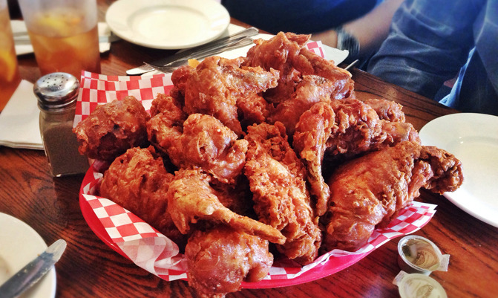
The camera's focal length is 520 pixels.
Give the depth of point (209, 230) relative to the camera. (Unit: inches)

14.9 inches from the camera.

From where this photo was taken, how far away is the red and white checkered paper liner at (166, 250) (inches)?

Roughly 15.7 inches.

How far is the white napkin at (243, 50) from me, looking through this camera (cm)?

64.8 centimeters from the camera.

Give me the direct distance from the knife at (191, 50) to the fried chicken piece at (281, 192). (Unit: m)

Just about 0.323 meters.

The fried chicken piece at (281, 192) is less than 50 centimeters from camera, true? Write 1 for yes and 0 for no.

1

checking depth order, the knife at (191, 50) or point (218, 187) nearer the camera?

Point (218, 187) sits closer.

